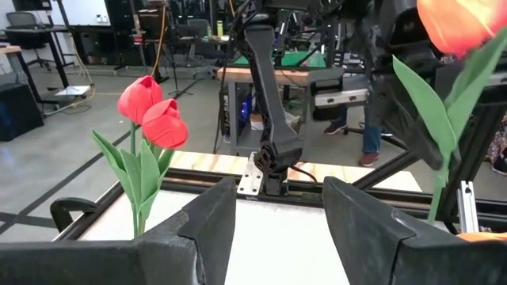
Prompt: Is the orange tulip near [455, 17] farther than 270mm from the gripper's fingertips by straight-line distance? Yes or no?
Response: no

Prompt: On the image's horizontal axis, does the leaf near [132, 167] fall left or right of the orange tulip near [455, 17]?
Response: left

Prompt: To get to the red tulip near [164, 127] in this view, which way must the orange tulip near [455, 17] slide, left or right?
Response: left

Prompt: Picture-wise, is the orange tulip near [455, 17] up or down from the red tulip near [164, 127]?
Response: up

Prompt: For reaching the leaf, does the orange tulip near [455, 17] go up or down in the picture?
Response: down

